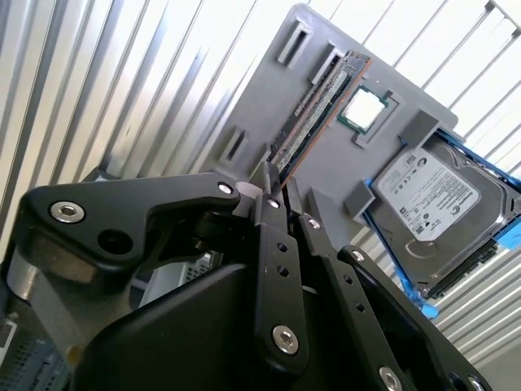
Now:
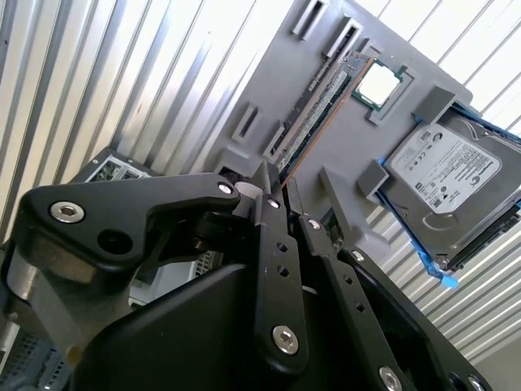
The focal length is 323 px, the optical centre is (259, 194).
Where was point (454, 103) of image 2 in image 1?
[438, 129]
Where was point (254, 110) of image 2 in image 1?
[240, 135]
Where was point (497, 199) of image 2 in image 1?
[476, 230]
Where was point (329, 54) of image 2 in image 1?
[314, 82]
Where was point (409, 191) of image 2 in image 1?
[394, 215]
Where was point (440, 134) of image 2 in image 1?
[424, 159]
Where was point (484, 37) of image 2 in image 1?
[468, 63]
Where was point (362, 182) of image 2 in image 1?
[349, 203]
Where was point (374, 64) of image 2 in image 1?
[360, 90]
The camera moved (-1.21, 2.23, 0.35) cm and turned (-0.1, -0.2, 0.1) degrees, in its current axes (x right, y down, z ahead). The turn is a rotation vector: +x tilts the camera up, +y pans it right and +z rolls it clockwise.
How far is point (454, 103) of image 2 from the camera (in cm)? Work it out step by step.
In image 1: (438, 129)
Lens distortion: small
Corrected for the turn = (438, 129) rotated by (0.1, 0.2, -0.1) degrees = (439, 128)
Shift in y = 128 - 103 = 25 px
Pixels from centre = 128 - 194 = -66 px
Depth = (focal length * move down - pixels from centre * move ahead) / shift = (323 * 2.23 - (-66) * 0.35) / 25 = (720.29 - (-23.1)) / 25 = 743.39 / 25 = 29.7 cm
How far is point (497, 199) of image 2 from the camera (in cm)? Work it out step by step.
In image 1: (476, 230)
Lens distortion: small
Corrected for the turn = (476, 230) rotated by (0.1, 0.2, -0.1) degrees = (478, 229)
Shift in y = 229 - 199 = 30 px
Pixels from centre = 229 - 194 = 35 px
Depth = (focal length * move down - pixels from centre * move ahead) / shift = (323 * 2.23 - 35 * 0.35) / 30 = (720.29 - 12.25) / 30 = 708.04 / 30 = 23.6 cm
